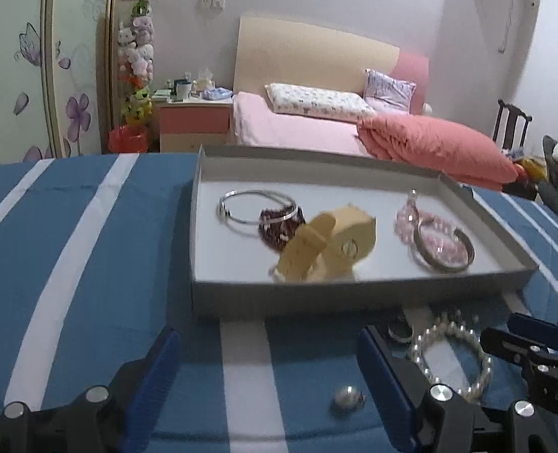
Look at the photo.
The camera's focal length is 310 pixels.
Okay, the nightstand at (195, 120) versus the pink bed at (322, 138): which one's closer to the camera?
the pink bed
Okay, point (166, 220) versus the pearl stud at (347, 397): which one's closer to the camera?
the pearl stud at (347, 397)
Okay, point (384, 144) versus point (505, 263): which one's closer to the camera?
point (505, 263)
Okay, point (401, 19) versus point (419, 241): which one's closer to the camera?
point (419, 241)
Okay, point (123, 310) versus point (440, 115): which one's closer to the camera?
point (123, 310)
Kindly provide the distance between the pink bed at (322, 138) and the pearl stud at (347, 397).
approx. 55.8in
